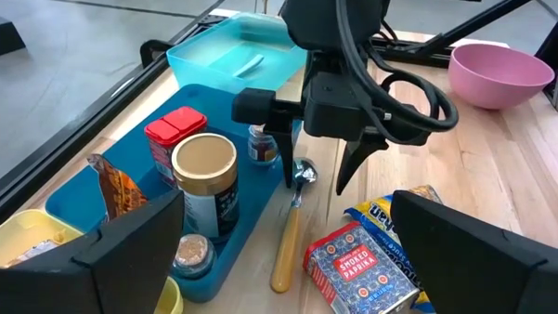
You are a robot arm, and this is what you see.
<question>distance left right from fingers to the tan-lidded can @ column 203, row 154? Measure in m. Return JSON. Positive means left.</question>
<answer>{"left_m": 0.066}</answer>
<question>In the gripper's frame, what is the left/right and up/down move toward the blue tray @ column 76, row 202? Measure in m. Return JSON. Use signs: + is left and up.</question>
<answer>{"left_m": 0.212, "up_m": -0.108}</answer>
<question>How far forward along the approach axis does the blue tray @ column 76, row 202 sit relative to the gripper's fingertips? Measure in m. Return JSON.</question>
<answer>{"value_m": 0.185}</answer>
<question>How much more must the gripper move forward for its fingers to be level with the tan-lidded can @ column 203, row 154? Measure in m. Return JSON.</question>
<answer>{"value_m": 0.162}</answer>
<question>By how much, and which way, is the red paprika box @ column 183, row 123 off to the side of the gripper? Measure in m. Return JSON. Positive means left.</question>
<answer>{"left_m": 0.105}</answer>
<question>I need the approach-axis distance from the fingertips to the red paprika box @ column 183, row 123. Measure in m. Return JSON.</question>
<answer>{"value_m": 0.244}</answer>
